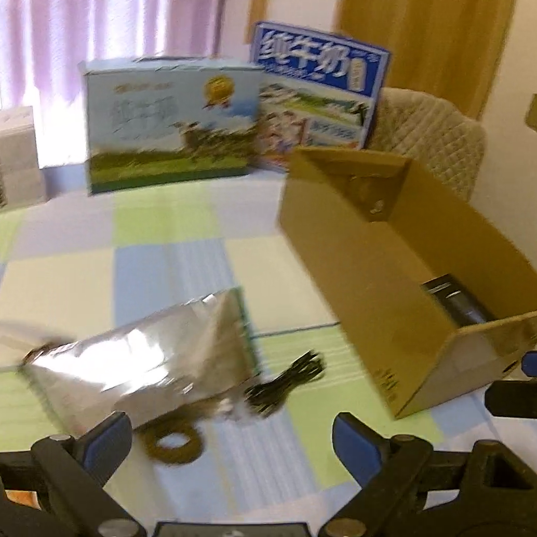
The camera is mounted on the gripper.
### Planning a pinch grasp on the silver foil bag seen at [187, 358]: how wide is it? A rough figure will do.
3 inches.

